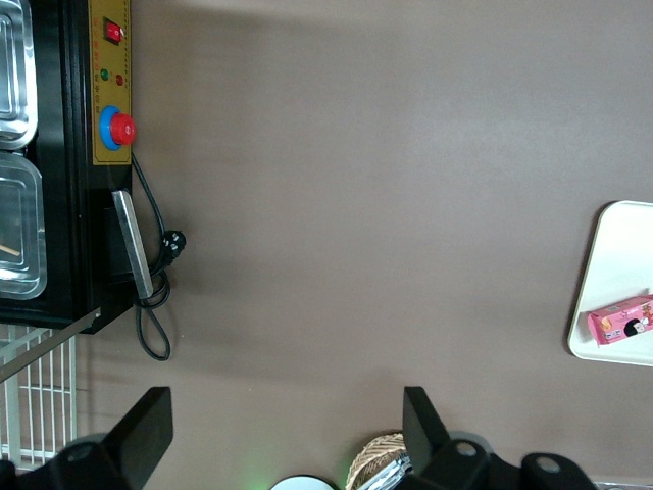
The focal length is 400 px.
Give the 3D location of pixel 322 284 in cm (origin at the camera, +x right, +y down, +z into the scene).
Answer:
(-1.0, 5.4, 63.3)

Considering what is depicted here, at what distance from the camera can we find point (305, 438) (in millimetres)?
692

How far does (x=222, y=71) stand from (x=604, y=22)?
0.537 meters

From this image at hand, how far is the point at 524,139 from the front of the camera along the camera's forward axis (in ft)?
1.895

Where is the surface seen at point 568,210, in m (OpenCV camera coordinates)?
(0.364, -0.060, 0.598)

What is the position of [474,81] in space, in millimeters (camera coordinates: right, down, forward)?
(208, -242, 563)

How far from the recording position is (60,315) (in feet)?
1.585

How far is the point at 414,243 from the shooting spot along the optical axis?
0.614 metres

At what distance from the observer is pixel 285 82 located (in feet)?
1.879

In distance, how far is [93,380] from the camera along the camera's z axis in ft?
2.244

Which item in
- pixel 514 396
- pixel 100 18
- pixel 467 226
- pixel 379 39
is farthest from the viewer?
pixel 514 396

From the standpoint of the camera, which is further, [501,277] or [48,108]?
[501,277]

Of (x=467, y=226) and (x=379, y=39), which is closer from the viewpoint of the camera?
(x=379, y=39)

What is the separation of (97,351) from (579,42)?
34.91 inches

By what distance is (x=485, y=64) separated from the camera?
1.828ft

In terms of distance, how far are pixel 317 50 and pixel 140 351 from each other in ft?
1.838

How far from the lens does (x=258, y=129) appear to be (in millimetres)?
586

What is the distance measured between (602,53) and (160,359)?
32.35 inches

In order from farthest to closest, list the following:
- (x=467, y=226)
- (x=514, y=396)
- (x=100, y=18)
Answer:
(x=514, y=396) > (x=467, y=226) > (x=100, y=18)

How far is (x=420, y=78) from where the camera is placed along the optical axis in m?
0.565

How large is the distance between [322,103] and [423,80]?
148 millimetres

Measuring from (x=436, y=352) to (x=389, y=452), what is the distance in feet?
0.616

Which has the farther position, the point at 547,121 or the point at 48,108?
the point at 547,121
